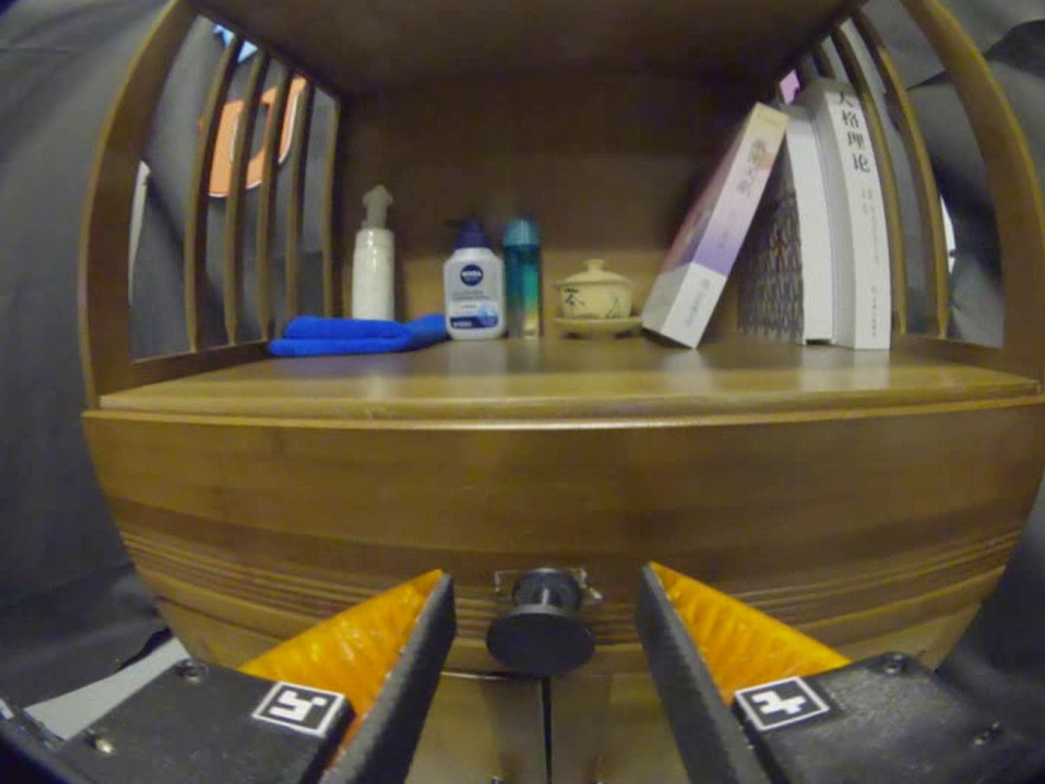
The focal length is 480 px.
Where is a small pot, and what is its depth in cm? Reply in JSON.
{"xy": [596, 292], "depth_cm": 42.2}
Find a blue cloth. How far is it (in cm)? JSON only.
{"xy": [317, 336], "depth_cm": 38.2}
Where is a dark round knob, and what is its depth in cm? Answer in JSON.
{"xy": [536, 634], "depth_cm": 12.8}
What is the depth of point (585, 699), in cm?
17.6
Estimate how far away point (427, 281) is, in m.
0.512
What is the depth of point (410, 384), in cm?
21.7
